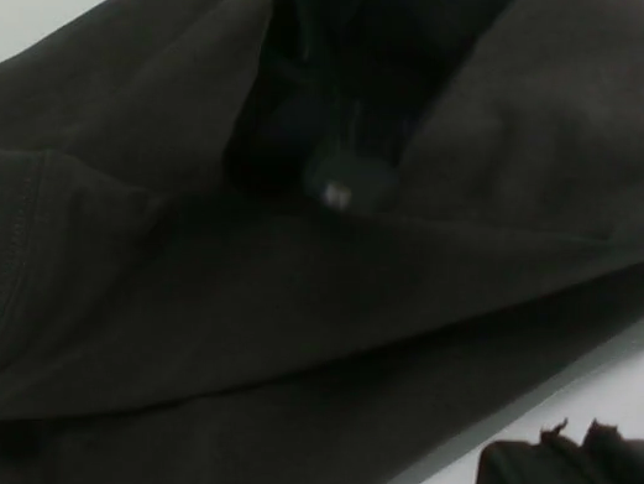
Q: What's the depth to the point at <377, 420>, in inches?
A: I'd estimate 15.0 in.
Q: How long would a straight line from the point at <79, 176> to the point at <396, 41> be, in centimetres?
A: ~14.8 cm
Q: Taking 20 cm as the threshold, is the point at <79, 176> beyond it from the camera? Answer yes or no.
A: Yes
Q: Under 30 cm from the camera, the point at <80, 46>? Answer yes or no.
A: No
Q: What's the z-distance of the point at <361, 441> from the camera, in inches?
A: It's roughly 14.9 in from the lens.
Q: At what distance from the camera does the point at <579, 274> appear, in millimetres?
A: Approximately 393 mm.
